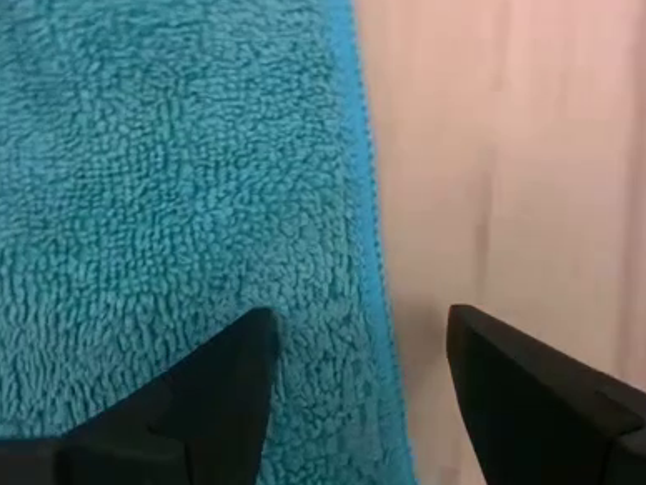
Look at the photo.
The camera sees the hem at (372, 249) at a depth of 12 centimetres.
Of the spot at (566, 379) and the spot at (318, 207), the camera is farther from the spot at (318, 207).
Between the hem at (372, 249) and the spot at (566, 379), the distance is 5 centimetres.
The distance between the lens and the spot at (278, 4) is 11 centimetres.
Going straight from the spot at (72, 282) to the spot at (278, 4) covers 7 centimetres.
